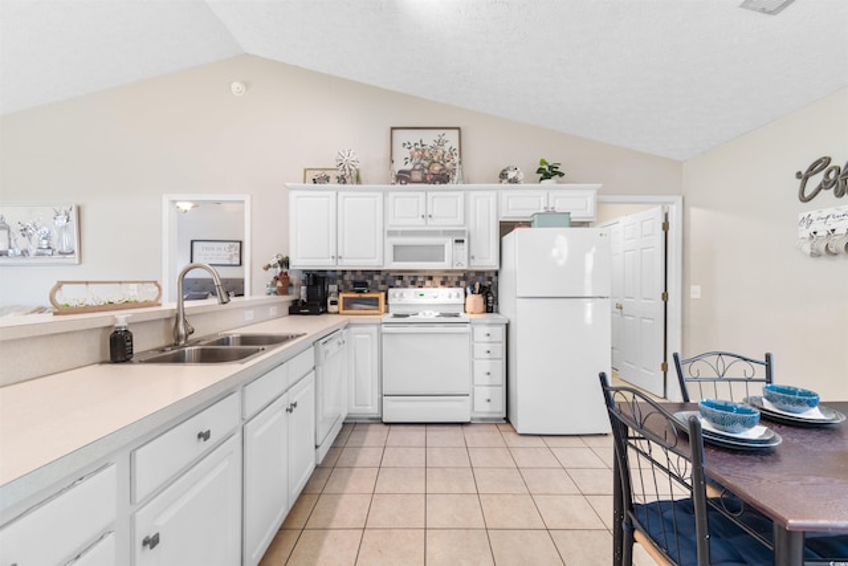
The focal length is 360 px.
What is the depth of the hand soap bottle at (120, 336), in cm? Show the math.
Edges: (121, 314), (120, 363)
Actual span ≈ 19.5 cm
Apparent span = √((121 - 120)² + (363 - 314)²) = 49 px
Depth = focal length · actual span / apparent span = 360 · 19.5 / 49 = 143.3 cm
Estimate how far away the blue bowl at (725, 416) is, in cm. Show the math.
Edges: (698, 409), (759, 422)
Actual span ≈ 17.6 cm
Apparent span = √((759 - 698)² + (422 - 409)²) = 62 px
Depth = focal length · actual span / apparent span = 360 · 17.6 / 62 = 102.2 cm
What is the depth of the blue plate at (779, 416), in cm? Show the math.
Edges: (744, 402), (845, 418)
Actual span ≈ 33.3 cm
Apparent span = √((845 - 744)² + (418 - 402)²) = 102 px
Depth = focal length · actual span / apparent span = 360 · 33.3 / 102 = 117.5 cm
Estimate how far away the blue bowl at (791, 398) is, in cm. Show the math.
Edges: (763, 395), (819, 403)
Actual span ≈ 18.9 cm
Apparent span = √((819 - 763)² + (403 - 395)²) = 57 px
Depth = focal length · actual span / apparent span = 360 · 18.9 / 57 = 119.4 cm
